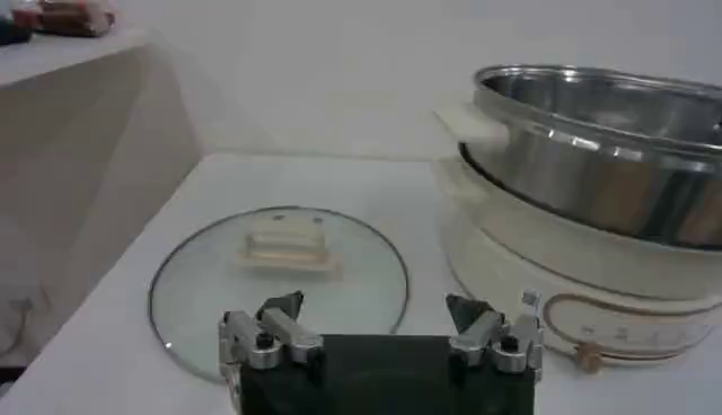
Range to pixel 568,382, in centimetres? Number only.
33.8
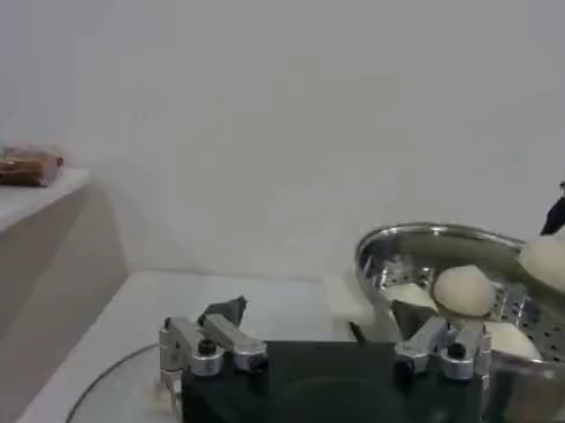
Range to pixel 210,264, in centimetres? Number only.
79.9
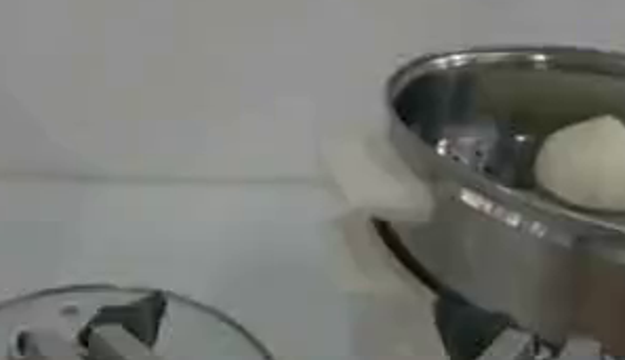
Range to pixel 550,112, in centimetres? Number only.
53.4
